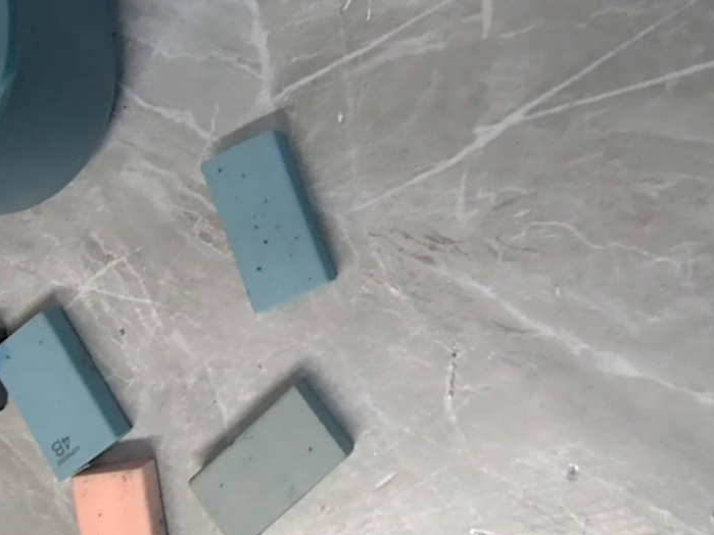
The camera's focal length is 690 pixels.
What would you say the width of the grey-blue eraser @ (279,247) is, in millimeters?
25 mm
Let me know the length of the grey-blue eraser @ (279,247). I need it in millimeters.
44 mm
